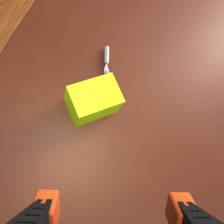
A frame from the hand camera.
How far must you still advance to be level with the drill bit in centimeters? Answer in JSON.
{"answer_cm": 28.4}
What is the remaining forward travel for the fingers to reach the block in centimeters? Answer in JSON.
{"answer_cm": 19.2}
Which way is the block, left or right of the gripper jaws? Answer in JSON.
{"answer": "left"}
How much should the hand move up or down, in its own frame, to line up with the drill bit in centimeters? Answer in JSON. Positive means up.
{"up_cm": 2.8}
